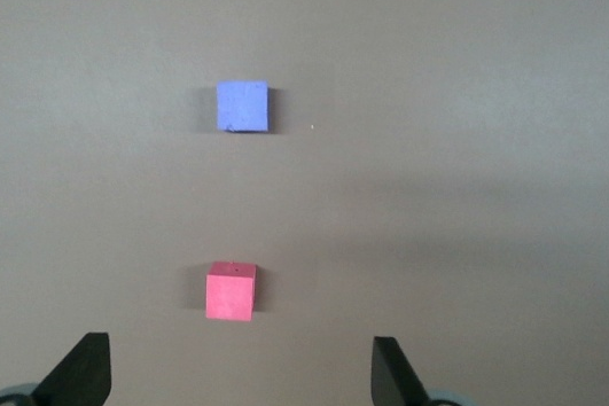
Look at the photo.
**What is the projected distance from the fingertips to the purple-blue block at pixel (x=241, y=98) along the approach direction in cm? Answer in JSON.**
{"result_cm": 38.8}

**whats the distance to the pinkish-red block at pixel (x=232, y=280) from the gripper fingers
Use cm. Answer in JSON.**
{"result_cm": 40.9}

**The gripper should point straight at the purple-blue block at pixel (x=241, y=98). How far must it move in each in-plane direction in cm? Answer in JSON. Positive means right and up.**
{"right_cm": -2.5, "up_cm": 14.5}

